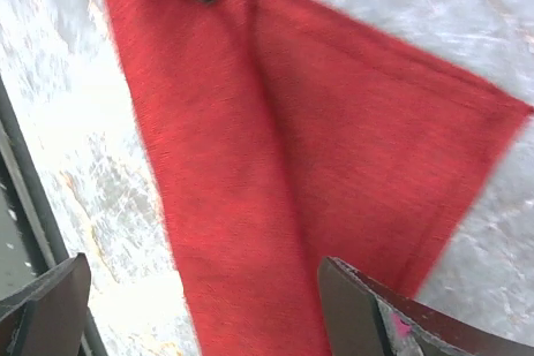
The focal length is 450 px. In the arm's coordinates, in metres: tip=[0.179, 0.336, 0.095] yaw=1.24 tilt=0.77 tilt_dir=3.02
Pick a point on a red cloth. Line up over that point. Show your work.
Red cloth: at (307, 136)
Where the gripper would land: (227, 240)
Error right in the image ≈ 0.034 m
Error up in the image ≈ 0.046 m
Image right, in the arm's axes = (cos(yaw), sin(yaw)) = (cos(1.24), sin(1.24)) = (0.325, 0.946)
Image up, in the arm's axes = (-sin(yaw), cos(yaw)) = (-0.946, 0.325)
Move = error right × image right + error up × image up = 0.034 × (0.325, 0.946) + 0.046 × (-0.946, 0.325) = (-0.032, 0.047) m
New position = tip + move = (0.179, 0.336) + (-0.032, 0.047) = (0.147, 0.383) m
Distance to move = √((-0.032)² + 0.047²) = 0.057 m
Already lined up (within 0.02 m)? 0.057 ≥ 0.02, so no
